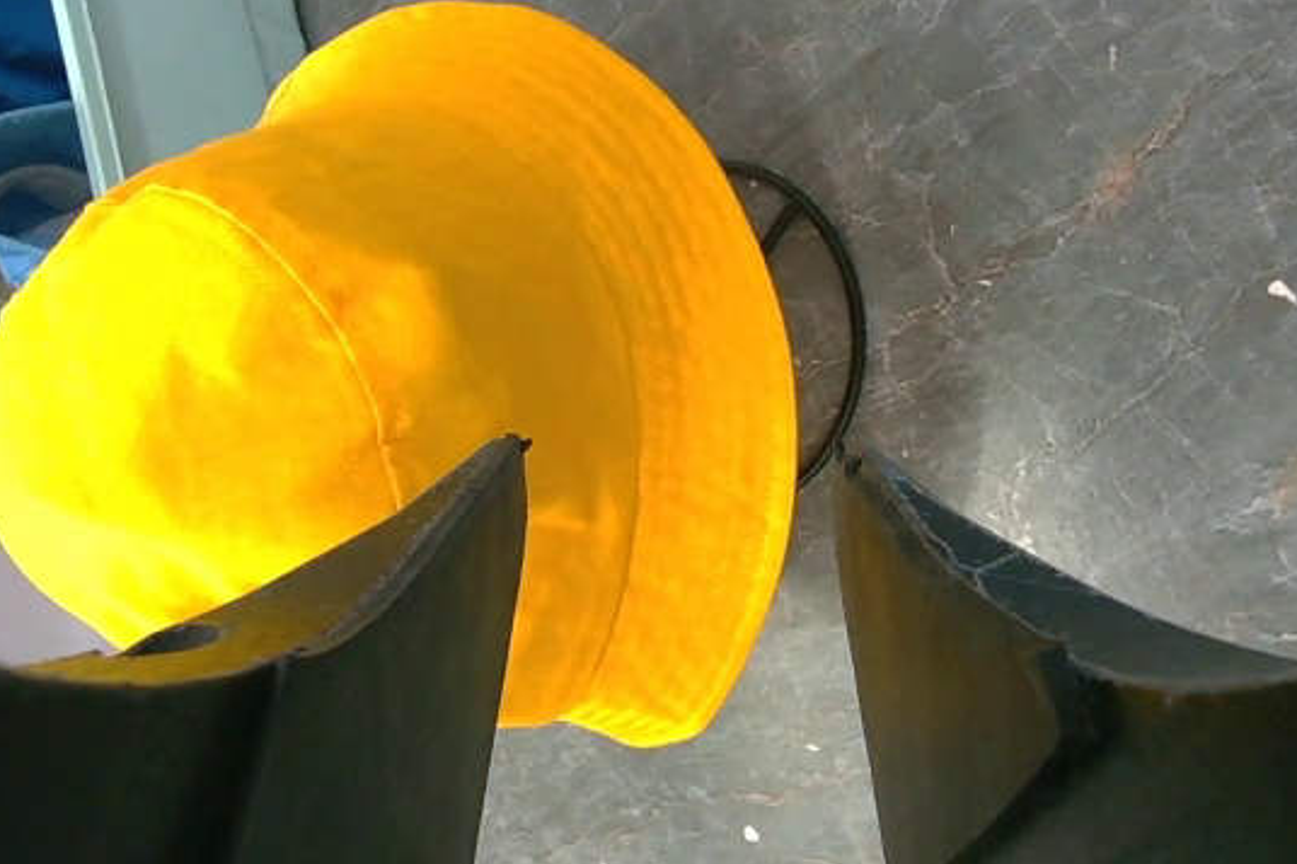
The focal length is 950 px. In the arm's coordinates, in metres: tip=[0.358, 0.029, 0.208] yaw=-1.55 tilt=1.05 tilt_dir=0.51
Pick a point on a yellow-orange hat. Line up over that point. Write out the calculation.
Yellow-orange hat: at (470, 238)
Going straight down, the gripper lands at: (1070, 409)
Offset right in the picture ≈ -0.086 m
Offset up in the picture ≈ 0.045 m
Picture right, in the arm's axes = (cos(yaw), sin(yaw)) = (cos(-1.55), sin(-1.55)) = (0.021, -1.000)
Picture up, in the arm's axes = (-sin(yaw), cos(yaw)) = (1.000, 0.021)
Move = offset right * picture right + offset up * picture up = -0.086 * (0.021, -1.000) + 0.045 * (1.000, 0.021) = (0.043, 0.087) m
New position = tip + move = (0.358, 0.029) + (0.043, 0.087) = (0.401, 0.116) m
Distance to move = sqrt(0.043^2 + 0.087^2) = 0.097 m
Already lined up (within 0.02 m)? 0.097 >= 0.02, so no
